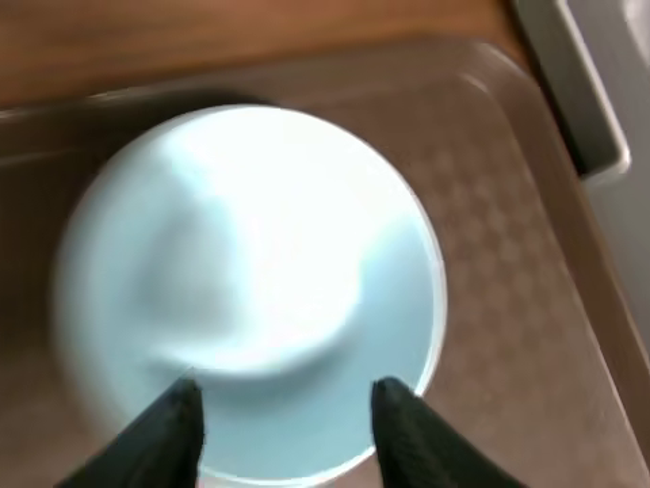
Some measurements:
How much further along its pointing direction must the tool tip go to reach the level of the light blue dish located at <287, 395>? Approximately 2.3 inches.
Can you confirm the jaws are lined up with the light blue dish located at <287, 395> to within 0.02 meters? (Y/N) N
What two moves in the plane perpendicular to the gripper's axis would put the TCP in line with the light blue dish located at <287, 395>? Right 0.1 inches / down 2.2 inches.
